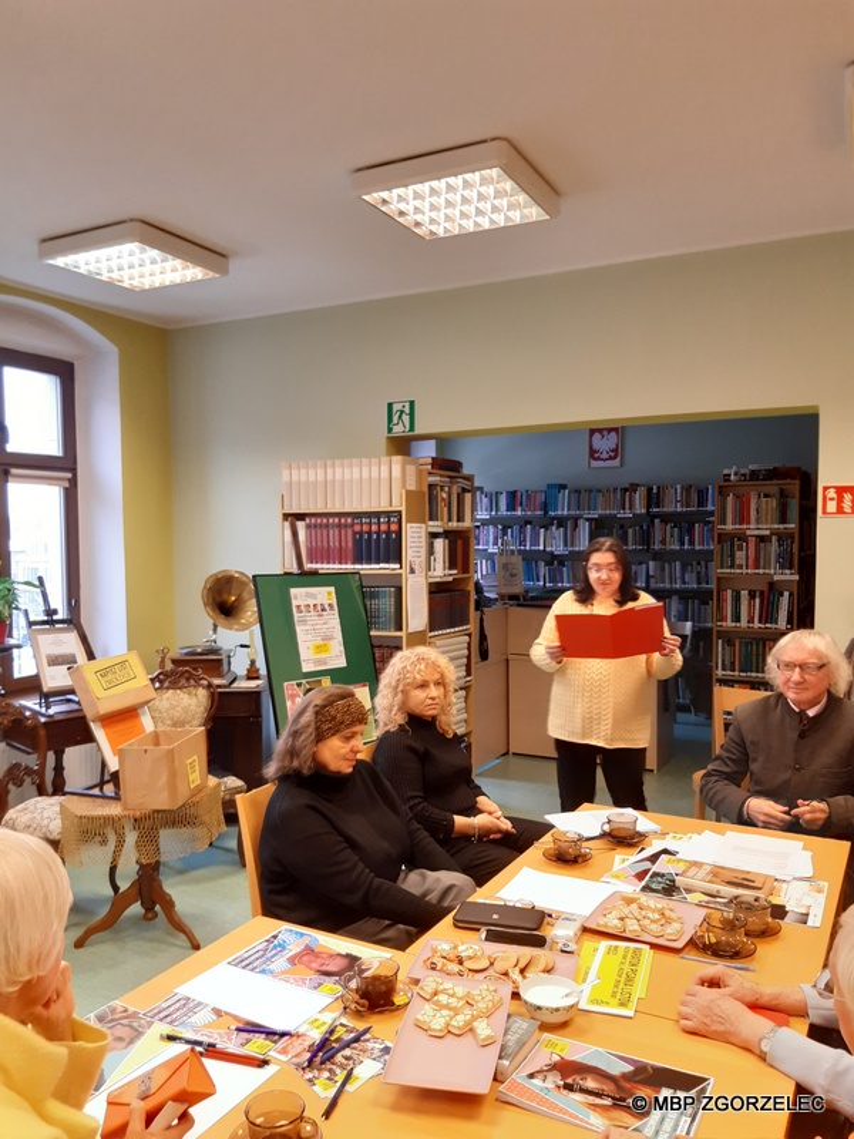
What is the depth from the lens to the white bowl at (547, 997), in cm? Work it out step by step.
Edge pixels: (519, 993), (582, 993)
Actual size parallel to the image plane ≈ 11.8 cm
Size in the image = 582 - 519 = 63 px
Focal length ≈ 840 px
Depth = focal length * actual size / size in the image = 840 * 11.8 / 63 = 157.3 cm
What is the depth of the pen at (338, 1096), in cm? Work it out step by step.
Edge pixels: (353, 1068), (323, 1120)
Actual size parallel to the image plane ≈ 9.5 cm
Size in the image = sqrt((353 - 323)^2 + (1120 - 1068)^2) = 60 px
Depth = focal length * actual size / size in the image = 840 * 9.5 / 60 = 133.0 cm
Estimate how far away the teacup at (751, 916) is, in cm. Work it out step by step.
Edge pixels: (751, 893), (751, 937)
Actual size parallel to the image plane ≈ 9.8 cm
Size in the image = 937 - 893 = 44 px
Depth = focal length * actual size / size in the image = 840 * 9.8 / 44 = 187.1 cm
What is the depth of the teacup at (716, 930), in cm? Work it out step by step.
Edge pixels: (693, 936), (746, 936)
Actual size parallel to the image plane ≈ 11.4 cm
Size in the image = 746 - 693 = 53 px
Depth = focal length * actual size / size in the image = 840 * 11.4 / 53 = 180.7 cm
